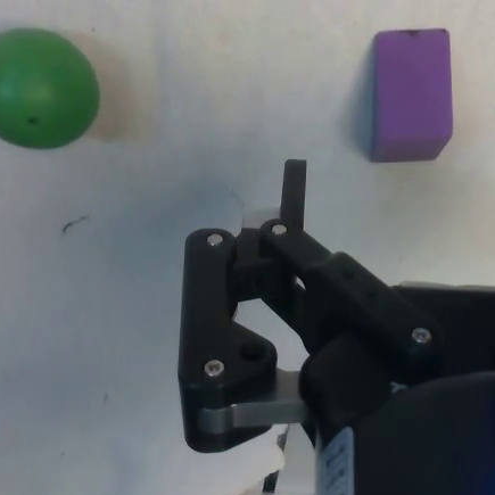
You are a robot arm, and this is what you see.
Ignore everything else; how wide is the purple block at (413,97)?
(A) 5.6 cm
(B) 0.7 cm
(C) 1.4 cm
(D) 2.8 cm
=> (D) 2.8 cm
